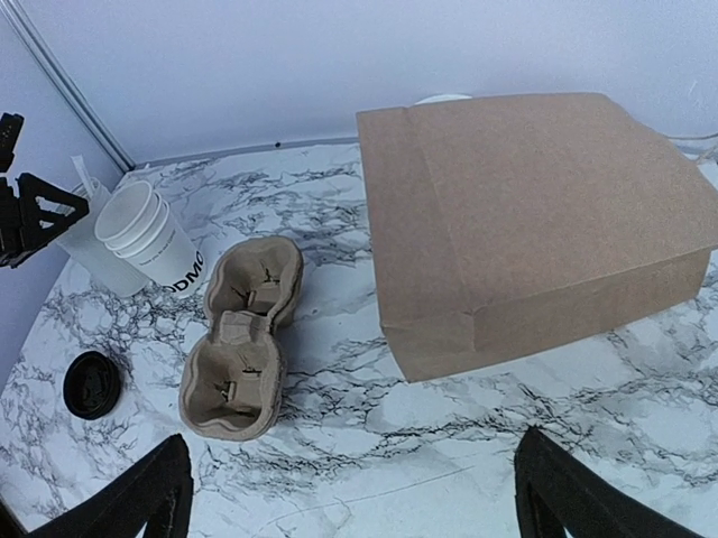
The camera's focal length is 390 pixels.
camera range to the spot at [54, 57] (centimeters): 56.7
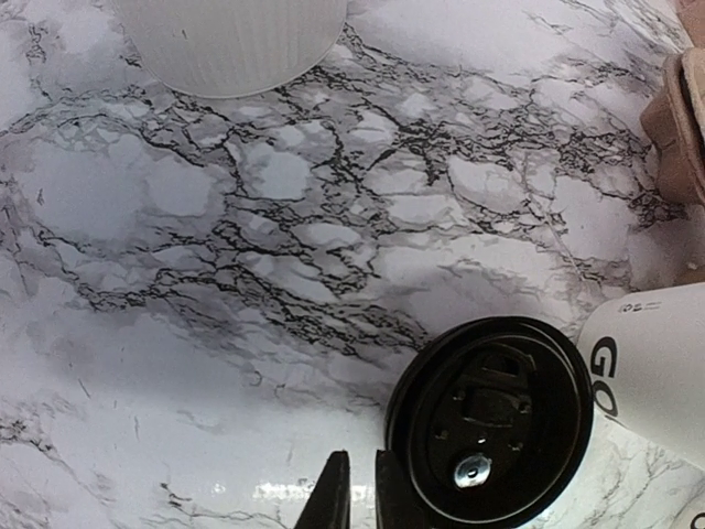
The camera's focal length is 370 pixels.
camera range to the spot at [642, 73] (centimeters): 18.5
